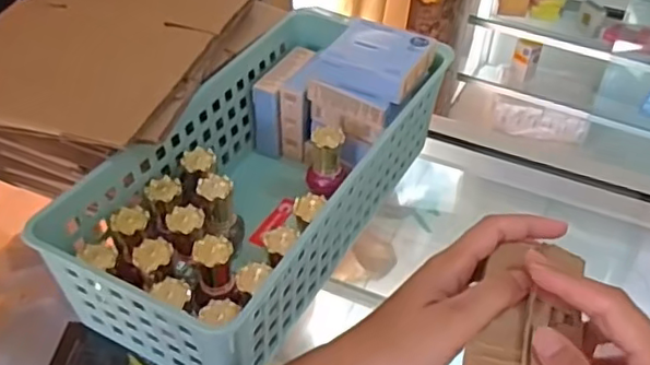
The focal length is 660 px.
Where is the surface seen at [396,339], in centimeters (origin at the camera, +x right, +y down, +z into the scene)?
(3.5, 7.7, 31.9)

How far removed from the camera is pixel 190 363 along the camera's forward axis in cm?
36.0

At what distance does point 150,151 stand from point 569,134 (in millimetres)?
1715

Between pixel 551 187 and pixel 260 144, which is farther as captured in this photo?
pixel 551 187

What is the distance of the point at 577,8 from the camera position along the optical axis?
1.73m

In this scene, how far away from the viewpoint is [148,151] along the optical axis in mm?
414

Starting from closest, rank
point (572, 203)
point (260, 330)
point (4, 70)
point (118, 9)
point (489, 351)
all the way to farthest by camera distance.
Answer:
point (489, 351), point (260, 330), point (4, 70), point (118, 9), point (572, 203)

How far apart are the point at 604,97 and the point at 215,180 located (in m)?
1.62

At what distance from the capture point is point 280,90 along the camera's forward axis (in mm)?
487

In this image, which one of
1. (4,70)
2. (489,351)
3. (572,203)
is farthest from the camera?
(572,203)

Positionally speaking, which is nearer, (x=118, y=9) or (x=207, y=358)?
(x=207, y=358)

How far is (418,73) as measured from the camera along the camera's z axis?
463 millimetres

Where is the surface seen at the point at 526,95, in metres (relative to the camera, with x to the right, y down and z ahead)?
(0.589, -0.253, 1.920)

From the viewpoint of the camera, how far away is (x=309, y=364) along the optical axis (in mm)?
325

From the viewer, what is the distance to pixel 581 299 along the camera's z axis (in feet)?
1.00

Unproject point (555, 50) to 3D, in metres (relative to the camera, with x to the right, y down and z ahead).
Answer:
(0.631, -0.359, 1.799)

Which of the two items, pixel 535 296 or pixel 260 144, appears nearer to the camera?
pixel 535 296

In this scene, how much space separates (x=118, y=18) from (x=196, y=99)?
0.13 meters

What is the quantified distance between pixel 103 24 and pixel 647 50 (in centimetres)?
155.0

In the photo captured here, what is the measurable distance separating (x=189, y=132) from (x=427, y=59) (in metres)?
0.17

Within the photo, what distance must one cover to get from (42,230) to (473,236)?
9.17 inches

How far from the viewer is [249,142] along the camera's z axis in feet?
1.71

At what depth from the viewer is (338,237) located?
416 millimetres
